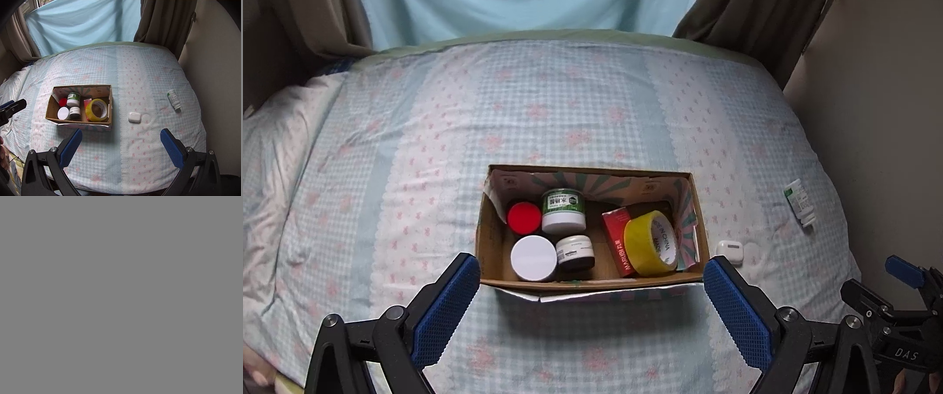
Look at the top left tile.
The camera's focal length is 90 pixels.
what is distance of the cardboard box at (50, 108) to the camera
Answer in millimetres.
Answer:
356
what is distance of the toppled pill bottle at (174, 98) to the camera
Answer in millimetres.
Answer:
421
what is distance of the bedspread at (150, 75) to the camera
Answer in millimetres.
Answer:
530
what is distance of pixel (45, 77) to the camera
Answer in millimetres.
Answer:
543
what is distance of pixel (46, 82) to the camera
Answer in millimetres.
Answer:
523
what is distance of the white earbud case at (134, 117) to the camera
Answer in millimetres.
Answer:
416
